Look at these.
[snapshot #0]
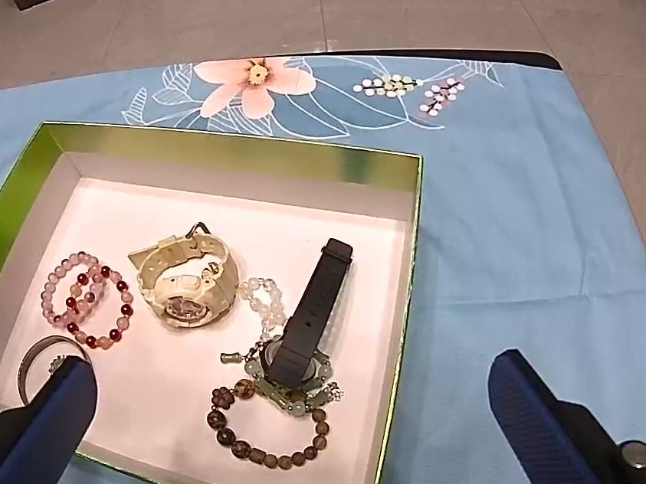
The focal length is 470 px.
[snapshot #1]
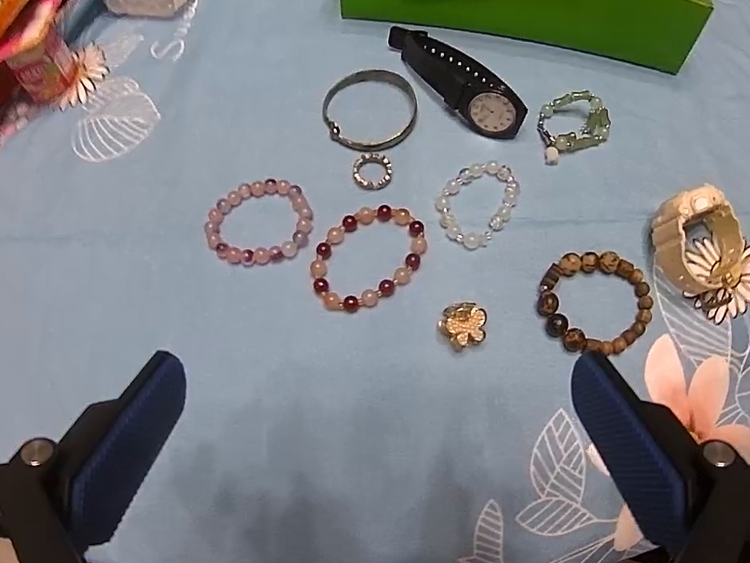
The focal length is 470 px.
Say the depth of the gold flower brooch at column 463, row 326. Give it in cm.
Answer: 21.4 cm
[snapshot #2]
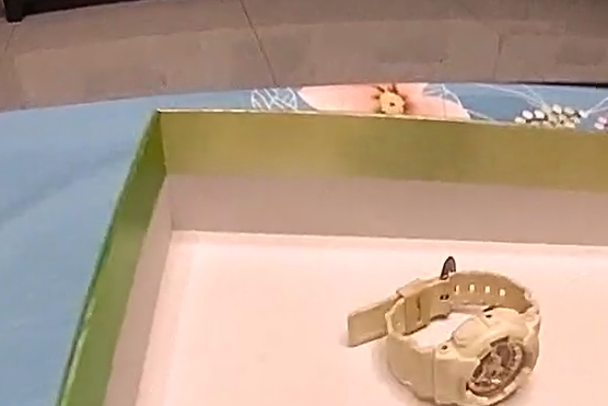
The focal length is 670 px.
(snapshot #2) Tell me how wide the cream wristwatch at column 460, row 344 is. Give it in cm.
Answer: 6.6 cm
